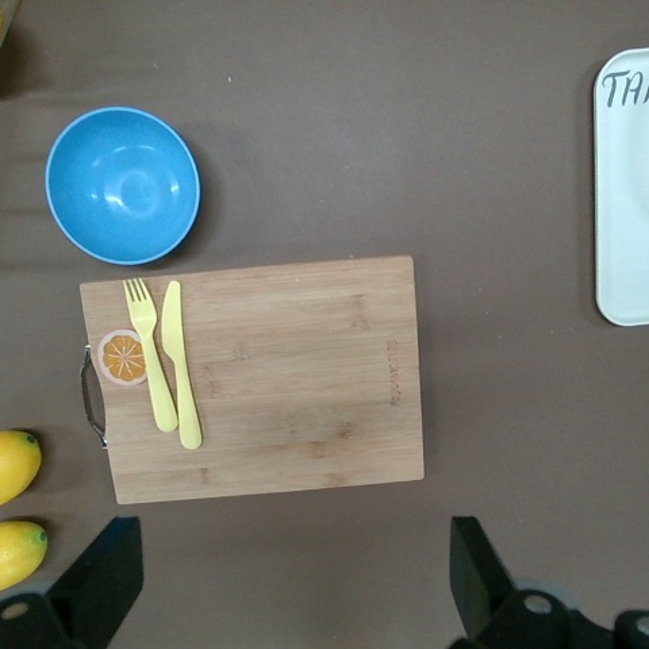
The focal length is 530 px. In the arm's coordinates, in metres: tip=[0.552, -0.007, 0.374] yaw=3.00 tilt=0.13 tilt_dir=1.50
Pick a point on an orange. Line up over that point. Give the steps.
Orange: at (119, 350)
Where the gripper would land: (316, 314)
Error right in the image ~ -0.198 m
Error up in the image ~ -0.032 m
Image right, in the arm's axes = (cos(yaw), sin(yaw)) = (cos(3.00), sin(3.00)) = (-0.990, 0.141)
Image up, in the arm's axes = (-sin(yaw), cos(yaw)) = (-0.141, -0.990)
Move = error right * image right + error up * image up = -0.198 * (-0.990, 0.141) + (-0.032) * (-0.141, -0.990) = (0.201, 0.004) m
Goal = tip + move = (0.552, -0.007) + (0.201, 0.004) = (0.753, -0.003) m
Distance to move = sqrt(0.201**2 + 0.004**2) = 0.201 m
Lined up already (within 0.02 m)? 0.201 >= 0.02, so no
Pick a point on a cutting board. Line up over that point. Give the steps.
Cutting board: at (303, 350)
Where the gripper would land: (316, 314)
Error right in the image ~ -0.014 m
Error up in the image ~ -0.037 m
Image right, in the arm's axes = (cos(yaw), sin(yaw)) = (cos(3.00), sin(3.00)) = (-0.990, 0.141)
Image up, in the arm's axes = (-sin(yaw), cos(yaw)) = (-0.141, -0.990)
Move = error right * image right + error up * image up = -0.014 * (-0.990, 0.141) + (-0.037) * (-0.141, -0.990) = (0.019, 0.035) m
Goal = tip + move = (0.552, -0.007) + (0.019, 0.035) = (0.571, 0.028) m
Distance to move = sqrt(0.019**2 + 0.035**2) = 0.040 m
Lined up already (within 0.02 m)? 0.040 >= 0.02, so no
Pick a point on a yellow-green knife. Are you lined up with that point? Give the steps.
Yellow-green knife: at (171, 314)
Where the gripper would land: (316, 314)
Error right in the image ~ -0.144 m
Error up in the image ~ 0.004 m
Image right, in the arm's axes = (cos(yaw), sin(yaw)) = (cos(3.00), sin(3.00)) = (-0.990, 0.141)
Image up, in the arm's axes = (-sin(yaw), cos(yaw)) = (-0.141, -0.990)
Move = error right * image right + error up * image up = -0.144 * (-0.990, 0.141) + 0.004 * (-0.141, -0.990) = (0.142, -0.024) m
Goal = tip + move = (0.552, -0.007) + (0.142, -0.024) = (0.694, -0.031) m
Distance to move = sqrt(0.142**2 + (-0.024)**2) = 0.144 m
Lined up (within 0.02 m)? 0.144 >= 0.02, so no
